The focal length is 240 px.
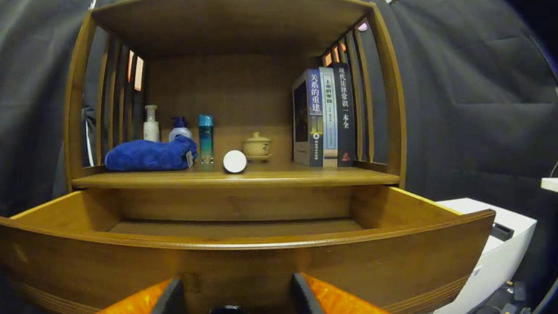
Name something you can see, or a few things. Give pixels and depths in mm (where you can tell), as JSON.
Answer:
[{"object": "folded blue towel", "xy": [151, 155], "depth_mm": 436}, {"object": "teal bottle", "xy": [205, 138], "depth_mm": 647}, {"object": "wooden drawer", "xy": [231, 264], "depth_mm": 138}, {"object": "small lidded jar", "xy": [257, 146], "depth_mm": 652}, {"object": "countertop", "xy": [275, 176]}, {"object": "white bottle", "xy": [151, 124], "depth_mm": 628}]

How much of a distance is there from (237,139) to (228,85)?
20.0 cm

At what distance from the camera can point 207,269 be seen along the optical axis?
0.14 metres

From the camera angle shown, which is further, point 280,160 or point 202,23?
point 280,160

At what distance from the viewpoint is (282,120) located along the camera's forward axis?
0.74 metres

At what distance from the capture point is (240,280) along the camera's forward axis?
14.0 cm

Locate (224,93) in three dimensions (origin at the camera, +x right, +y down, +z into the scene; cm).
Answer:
(-15.9, -22.7, 71.1)

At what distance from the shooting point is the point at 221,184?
1.114ft

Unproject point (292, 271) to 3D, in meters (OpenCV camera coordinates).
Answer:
(0.012, 0.087, 0.146)

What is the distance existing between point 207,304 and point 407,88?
1228 millimetres

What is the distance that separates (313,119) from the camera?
53.7 cm

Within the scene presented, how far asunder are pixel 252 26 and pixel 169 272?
1.776 feet

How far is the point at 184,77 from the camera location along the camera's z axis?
69.1cm

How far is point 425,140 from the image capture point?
102.5cm

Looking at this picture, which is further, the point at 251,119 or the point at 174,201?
the point at 251,119

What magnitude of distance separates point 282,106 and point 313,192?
1.198 ft

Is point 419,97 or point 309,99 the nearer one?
point 309,99

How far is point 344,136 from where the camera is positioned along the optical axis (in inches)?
21.50
